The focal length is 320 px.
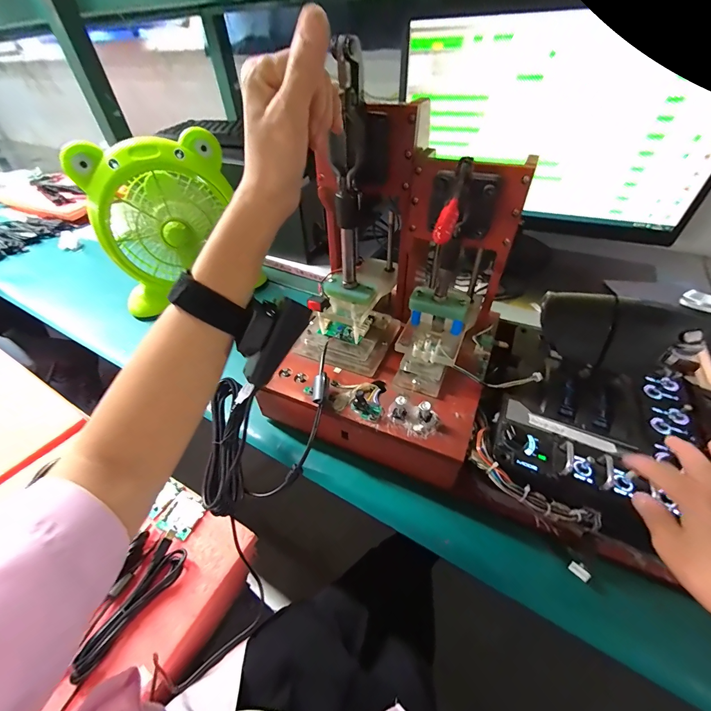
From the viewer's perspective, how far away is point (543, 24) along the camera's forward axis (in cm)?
46.4

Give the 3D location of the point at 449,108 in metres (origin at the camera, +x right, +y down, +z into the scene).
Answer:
(0.159, -0.419, 0.557)

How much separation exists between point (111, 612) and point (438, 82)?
0.917m

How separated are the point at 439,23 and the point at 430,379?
0.542 meters

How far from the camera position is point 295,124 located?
18.9cm

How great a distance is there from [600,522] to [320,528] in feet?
2.867

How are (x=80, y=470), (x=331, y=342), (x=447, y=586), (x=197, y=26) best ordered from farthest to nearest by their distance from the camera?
(x=197, y=26)
(x=447, y=586)
(x=331, y=342)
(x=80, y=470)

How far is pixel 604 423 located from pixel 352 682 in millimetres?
442

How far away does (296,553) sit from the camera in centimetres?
97.4

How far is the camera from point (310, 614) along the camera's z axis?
49.6 cm

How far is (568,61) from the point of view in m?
0.486

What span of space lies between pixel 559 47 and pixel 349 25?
44.2 cm

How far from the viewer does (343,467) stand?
0.390 meters

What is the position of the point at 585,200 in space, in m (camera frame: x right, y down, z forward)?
(0.409, -0.275, 0.586)

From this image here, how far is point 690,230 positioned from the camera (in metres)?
0.619

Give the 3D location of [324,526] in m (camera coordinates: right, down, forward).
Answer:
(-0.097, 0.537, 1.009)

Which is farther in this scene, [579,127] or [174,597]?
[579,127]

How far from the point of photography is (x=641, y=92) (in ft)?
1.573

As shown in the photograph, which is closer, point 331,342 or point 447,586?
point 331,342

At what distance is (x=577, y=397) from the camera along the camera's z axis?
0.353 m

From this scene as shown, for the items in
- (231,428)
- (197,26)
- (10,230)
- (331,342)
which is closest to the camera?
(231,428)

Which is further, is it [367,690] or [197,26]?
[197,26]

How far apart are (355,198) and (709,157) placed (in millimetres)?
560
